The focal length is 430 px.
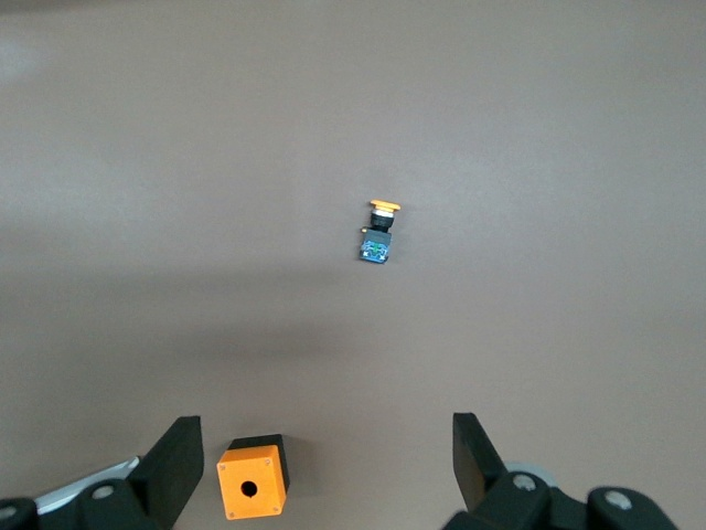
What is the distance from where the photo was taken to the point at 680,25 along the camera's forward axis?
521mm

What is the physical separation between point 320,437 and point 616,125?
56.7 cm

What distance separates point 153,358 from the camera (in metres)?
0.593

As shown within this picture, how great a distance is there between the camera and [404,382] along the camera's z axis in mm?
582

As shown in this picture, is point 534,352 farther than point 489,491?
Yes

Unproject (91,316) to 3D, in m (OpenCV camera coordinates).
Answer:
(-0.370, 0.069, 0.591)

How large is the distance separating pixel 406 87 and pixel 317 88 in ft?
0.376

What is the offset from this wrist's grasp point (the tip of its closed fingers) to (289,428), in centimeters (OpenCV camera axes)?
(-8.2, 16.7, 43.1)

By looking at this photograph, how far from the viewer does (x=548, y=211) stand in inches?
21.68

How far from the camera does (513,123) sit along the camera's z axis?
21.33 inches

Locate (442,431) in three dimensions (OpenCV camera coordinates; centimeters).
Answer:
(12.0, 22.6, 58.6)

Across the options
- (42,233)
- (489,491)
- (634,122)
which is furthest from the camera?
(42,233)

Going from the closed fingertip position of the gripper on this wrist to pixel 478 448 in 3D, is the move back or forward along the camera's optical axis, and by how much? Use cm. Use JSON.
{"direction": "back", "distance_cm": 4.1}

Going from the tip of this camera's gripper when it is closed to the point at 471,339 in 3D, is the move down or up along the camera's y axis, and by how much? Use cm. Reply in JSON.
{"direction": "down", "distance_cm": 3.8}

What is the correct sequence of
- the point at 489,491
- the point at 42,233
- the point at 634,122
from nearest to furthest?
the point at 489,491, the point at 634,122, the point at 42,233

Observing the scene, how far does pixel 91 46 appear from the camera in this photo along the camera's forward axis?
0.555m

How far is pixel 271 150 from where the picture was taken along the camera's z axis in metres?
0.559

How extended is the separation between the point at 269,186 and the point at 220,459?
0.391 meters

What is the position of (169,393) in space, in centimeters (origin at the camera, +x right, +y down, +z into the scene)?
(-26.2, 17.9, 59.8)

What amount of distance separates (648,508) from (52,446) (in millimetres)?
752

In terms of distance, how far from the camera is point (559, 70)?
0.533m

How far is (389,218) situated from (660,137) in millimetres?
358

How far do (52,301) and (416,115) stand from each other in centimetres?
55.9

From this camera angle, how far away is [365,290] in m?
0.572

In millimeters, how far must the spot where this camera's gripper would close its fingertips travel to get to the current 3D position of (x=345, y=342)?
418

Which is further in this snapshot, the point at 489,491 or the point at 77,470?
the point at 77,470

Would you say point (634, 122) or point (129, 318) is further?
point (129, 318)
